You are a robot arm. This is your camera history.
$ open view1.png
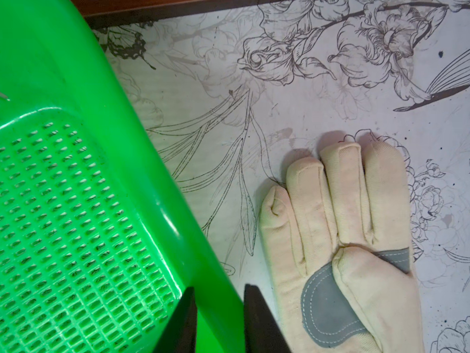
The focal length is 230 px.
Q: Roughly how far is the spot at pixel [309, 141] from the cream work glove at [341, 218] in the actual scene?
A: 6.9 cm
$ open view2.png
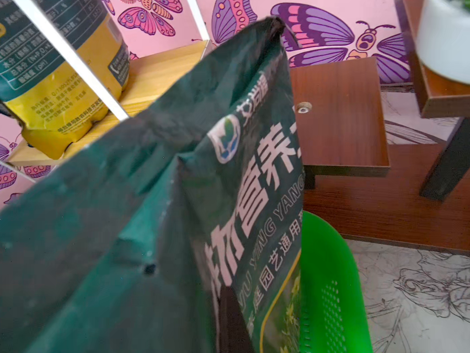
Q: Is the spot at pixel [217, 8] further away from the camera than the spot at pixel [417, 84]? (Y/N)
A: Y
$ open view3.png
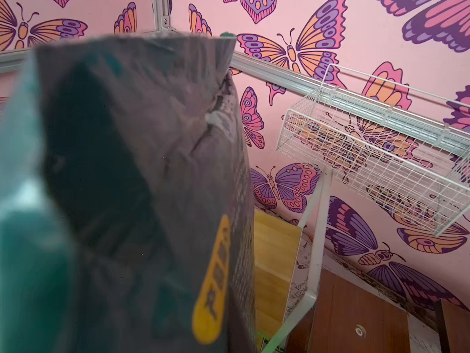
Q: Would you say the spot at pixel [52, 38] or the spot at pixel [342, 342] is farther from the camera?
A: The spot at pixel [52, 38]
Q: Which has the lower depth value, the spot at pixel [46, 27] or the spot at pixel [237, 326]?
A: The spot at pixel [237, 326]
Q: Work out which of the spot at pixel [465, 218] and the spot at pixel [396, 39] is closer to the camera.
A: The spot at pixel [396, 39]
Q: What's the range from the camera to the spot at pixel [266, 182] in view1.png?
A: 20.3 cm
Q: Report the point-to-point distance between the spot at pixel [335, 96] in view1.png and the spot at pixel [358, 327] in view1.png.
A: 20.0 cm
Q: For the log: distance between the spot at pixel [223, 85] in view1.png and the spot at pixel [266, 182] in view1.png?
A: 8.8 cm
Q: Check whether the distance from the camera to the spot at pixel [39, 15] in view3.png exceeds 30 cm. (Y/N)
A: Y
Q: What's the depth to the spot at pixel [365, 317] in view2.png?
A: 20.7 cm
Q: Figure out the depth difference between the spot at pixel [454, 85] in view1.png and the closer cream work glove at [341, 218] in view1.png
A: 4.5 cm
